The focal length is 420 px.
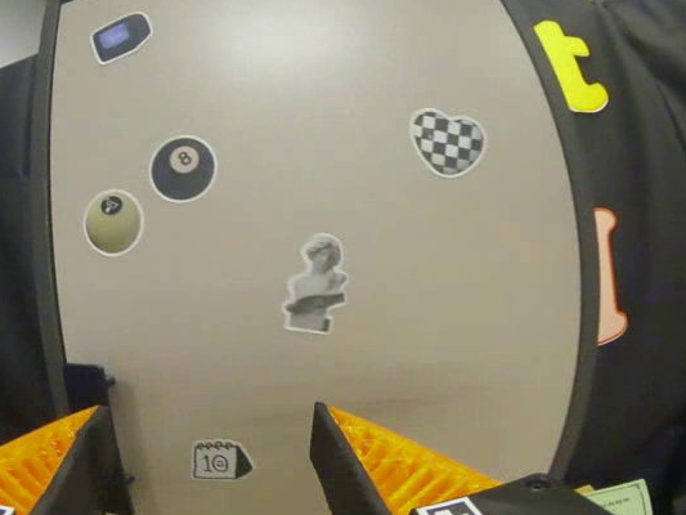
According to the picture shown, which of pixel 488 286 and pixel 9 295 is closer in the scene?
pixel 488 286

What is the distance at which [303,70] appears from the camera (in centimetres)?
24.7

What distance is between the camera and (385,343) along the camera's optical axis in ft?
0.825

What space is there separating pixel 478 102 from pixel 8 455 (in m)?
0.313

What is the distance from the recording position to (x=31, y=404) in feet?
2.202

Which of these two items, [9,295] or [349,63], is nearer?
[349,63]

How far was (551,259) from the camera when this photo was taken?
255 millimetres

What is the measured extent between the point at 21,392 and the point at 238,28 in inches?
36.71

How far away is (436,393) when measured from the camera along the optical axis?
0.254 meters

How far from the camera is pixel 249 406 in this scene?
0.248 m

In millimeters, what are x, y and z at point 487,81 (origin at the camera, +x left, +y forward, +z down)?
(-109, 251, -131)

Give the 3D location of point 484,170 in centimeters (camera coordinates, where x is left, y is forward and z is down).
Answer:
(-9.5, 25.2, -6.0)

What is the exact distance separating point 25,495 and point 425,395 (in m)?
0.233

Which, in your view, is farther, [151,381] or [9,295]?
[9,295]

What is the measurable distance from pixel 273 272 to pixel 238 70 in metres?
0.155

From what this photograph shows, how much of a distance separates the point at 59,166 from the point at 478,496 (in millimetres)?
316

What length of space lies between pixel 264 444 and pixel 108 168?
0.242 meters

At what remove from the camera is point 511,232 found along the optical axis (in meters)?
0.253

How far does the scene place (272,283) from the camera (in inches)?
9.74

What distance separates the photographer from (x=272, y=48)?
0.808ft

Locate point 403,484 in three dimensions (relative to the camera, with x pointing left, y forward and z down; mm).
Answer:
(-21, 96, 68)
